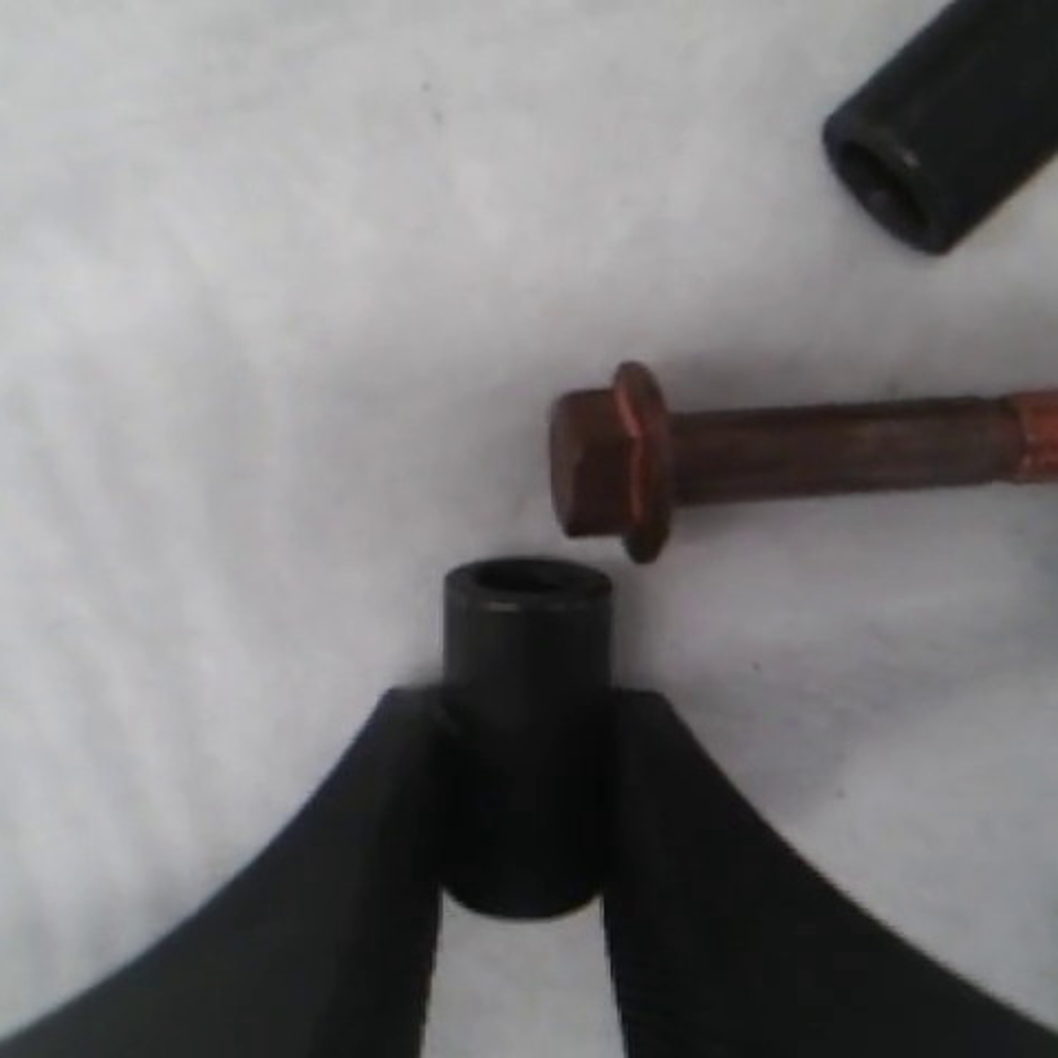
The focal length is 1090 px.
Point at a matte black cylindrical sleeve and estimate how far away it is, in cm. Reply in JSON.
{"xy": [527, 699], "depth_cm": 10.3}
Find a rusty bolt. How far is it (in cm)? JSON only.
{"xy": [631, 461], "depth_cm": 9.5}
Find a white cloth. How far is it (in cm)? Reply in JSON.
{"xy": [210, 298], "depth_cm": 10.9}
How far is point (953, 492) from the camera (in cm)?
11.8
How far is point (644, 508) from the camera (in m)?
0.095
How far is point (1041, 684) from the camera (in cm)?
12.2
